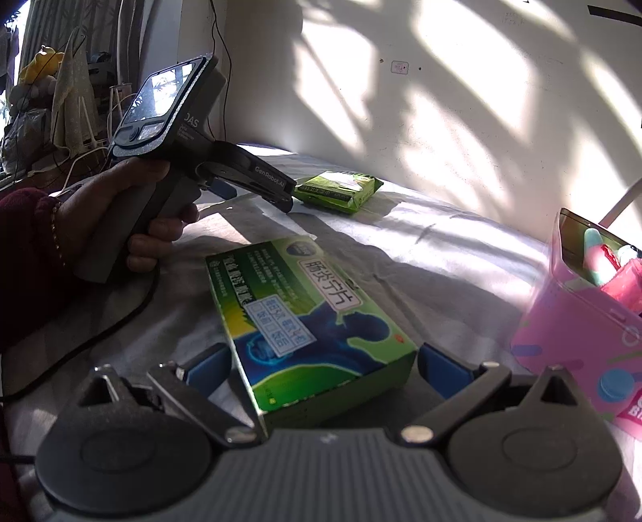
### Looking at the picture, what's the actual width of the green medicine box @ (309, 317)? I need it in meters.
Best guess: 0.069 m.

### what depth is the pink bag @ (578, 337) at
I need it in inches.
About 5.0 in.

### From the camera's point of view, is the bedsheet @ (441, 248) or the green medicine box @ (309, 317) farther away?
My answer is the bedsheet.

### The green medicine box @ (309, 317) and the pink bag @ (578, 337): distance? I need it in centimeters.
Approximately 15.5 cm.

